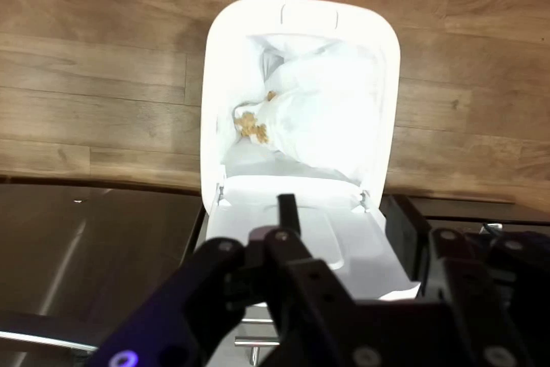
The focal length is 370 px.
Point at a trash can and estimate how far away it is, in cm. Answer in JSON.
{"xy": [211, 112], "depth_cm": 59.7}
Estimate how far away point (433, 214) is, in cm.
118.3
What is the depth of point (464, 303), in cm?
8.8
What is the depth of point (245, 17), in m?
0.569
